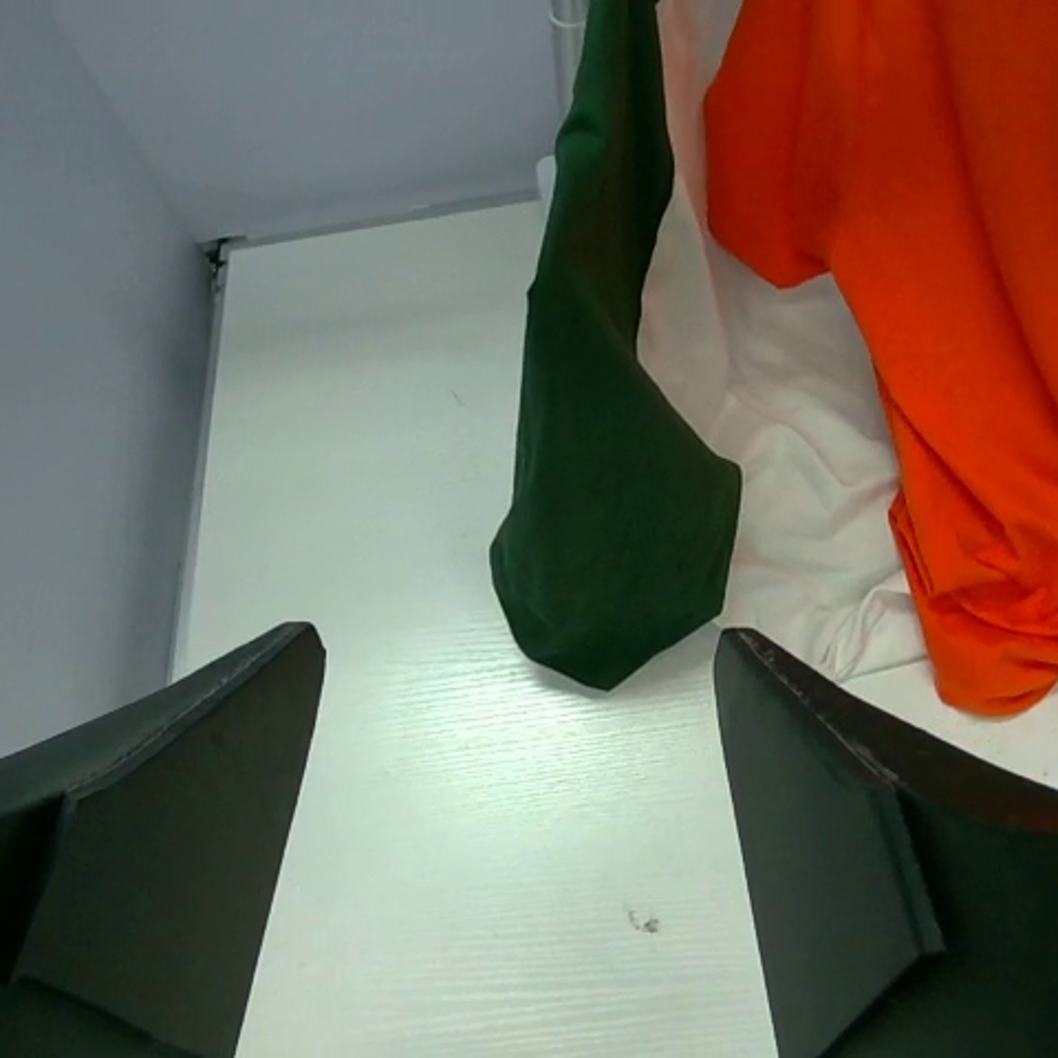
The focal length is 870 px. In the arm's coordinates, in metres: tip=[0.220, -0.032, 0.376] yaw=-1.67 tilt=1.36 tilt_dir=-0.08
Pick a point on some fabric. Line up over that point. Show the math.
Fabric: pixel (1021, 186)
Going straight down, the gripper lands at: (622, 877)
Gap right in the picture ~ 0.211 m
Gap up in the picture ~ 0.283 m
Picture right, in the arm's axes = (cos(yaw), sin(yaw)) = (cos(-1.67), sin(-1.67)) = (-0.099, -0.995)
Picture up, in the arm's axes = (-sin(yaw), cos(yaw)) = (0.995, -0.099)
Move = gap right * picture right + gap up * picture up = 0.211 * (-0.099, -0.995) + 0.283 * (0.995, -0.099) = (0.261, -0.238) m
Goal = tip + move = (0.220, -0.032) + (0.261, -0.238) = (0.481, -0.270) m
Length of the move = sqrt(0.261**2 + (-0.238)**2) = 0.353 m
Already lined up (within 0.02 m)? 0.353 >= 0.02, so no
